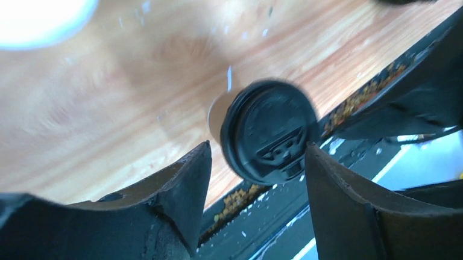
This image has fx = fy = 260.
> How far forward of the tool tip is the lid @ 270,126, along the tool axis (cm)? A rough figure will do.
Close to 4cm.
